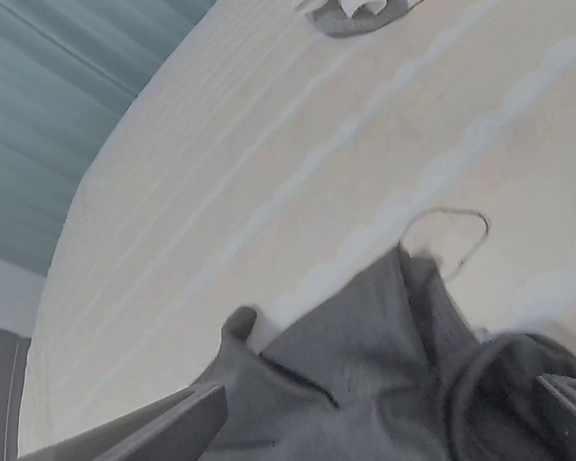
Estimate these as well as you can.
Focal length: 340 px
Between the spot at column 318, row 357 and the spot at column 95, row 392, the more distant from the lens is the spot at column 95, row 392.
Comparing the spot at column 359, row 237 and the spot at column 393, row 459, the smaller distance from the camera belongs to the spot at column 393, row 459.
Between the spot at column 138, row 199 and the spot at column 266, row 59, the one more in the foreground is the spot at column 266, row 59.
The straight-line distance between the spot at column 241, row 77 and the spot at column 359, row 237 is 0.319m.
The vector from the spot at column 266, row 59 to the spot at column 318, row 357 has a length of 0.343m.
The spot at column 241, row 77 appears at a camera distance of 0.404m.
